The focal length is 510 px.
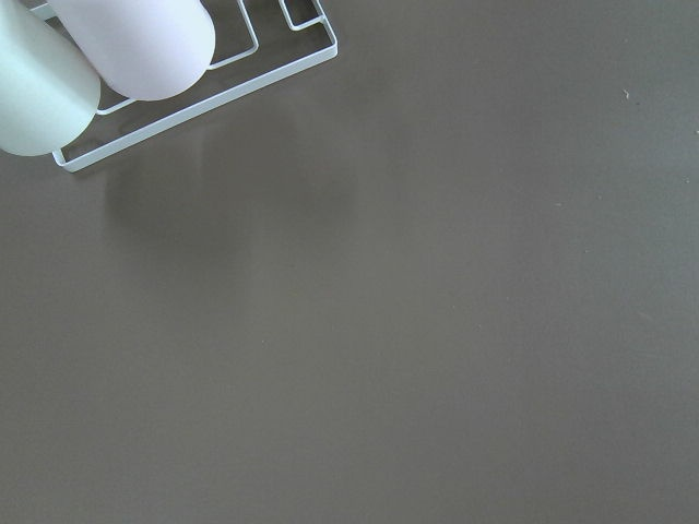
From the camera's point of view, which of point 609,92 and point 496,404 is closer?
point 496,404

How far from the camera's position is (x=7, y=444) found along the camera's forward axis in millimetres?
355

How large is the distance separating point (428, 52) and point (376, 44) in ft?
0.136

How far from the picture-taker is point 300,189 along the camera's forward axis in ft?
1.251

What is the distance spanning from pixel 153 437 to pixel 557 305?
0.991 ft

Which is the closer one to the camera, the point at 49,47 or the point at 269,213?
the point at 49,47

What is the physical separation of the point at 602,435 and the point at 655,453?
0.039 m

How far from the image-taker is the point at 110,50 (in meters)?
0.268

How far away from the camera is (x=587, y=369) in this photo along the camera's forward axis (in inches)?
14.18

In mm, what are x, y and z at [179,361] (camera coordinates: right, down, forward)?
(-122, 69, 363)

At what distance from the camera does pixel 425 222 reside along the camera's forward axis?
37.7cm

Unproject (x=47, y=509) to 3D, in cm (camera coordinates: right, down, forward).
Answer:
(-20.9, 16.9, 34.9)

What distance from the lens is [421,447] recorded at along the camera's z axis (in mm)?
353

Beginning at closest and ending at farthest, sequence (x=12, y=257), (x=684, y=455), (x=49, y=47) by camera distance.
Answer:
(x=49, y=47)
(x=684, y=455)
(x=12, y=257)

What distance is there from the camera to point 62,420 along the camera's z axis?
35.8 cm

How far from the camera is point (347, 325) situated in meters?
0.366

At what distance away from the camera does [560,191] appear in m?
0.380

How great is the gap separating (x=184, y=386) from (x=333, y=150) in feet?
0.672

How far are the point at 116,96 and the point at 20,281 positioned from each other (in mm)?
156

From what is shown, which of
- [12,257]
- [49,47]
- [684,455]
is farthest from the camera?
[12,257]

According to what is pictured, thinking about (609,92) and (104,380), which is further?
(609,92)

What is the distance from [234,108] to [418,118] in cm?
14.2

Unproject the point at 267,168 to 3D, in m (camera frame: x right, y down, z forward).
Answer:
(-0.063, -0.073, 0.384)
